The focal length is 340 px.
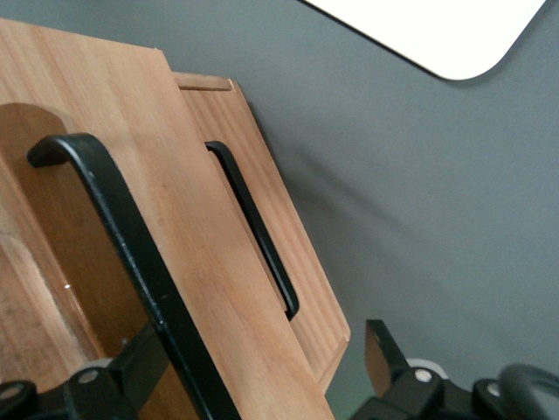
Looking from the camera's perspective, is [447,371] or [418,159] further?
[447,371]

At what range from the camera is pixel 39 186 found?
133 mm

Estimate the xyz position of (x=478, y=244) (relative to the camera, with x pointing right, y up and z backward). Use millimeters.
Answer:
(187, -33, -321)

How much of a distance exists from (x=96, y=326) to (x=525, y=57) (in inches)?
13.53

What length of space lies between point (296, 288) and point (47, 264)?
241mm

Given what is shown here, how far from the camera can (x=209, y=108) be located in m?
0.32

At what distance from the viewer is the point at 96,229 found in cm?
14.8

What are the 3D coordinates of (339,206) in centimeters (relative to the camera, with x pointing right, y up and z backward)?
(6.2, 0.3, -37.6)

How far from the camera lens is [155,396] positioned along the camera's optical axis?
14.9 centimetres

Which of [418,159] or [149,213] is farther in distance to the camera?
[418,159]

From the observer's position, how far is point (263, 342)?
0.675ft

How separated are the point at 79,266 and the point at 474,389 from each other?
14.7cm

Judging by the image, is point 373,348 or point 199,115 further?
point 199,115

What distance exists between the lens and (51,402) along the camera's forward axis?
94 mm

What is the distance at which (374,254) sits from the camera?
37.3 centimetres

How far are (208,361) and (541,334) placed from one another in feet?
1.11

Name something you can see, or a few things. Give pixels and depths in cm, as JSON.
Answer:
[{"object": "thick-looking black handle", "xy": [132, 254], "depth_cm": 11.5}, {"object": "top drawer", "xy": [114, 115], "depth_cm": 17.0}, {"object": "tray", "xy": [437, 30], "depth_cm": 28.6}]

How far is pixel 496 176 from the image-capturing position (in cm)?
29.8
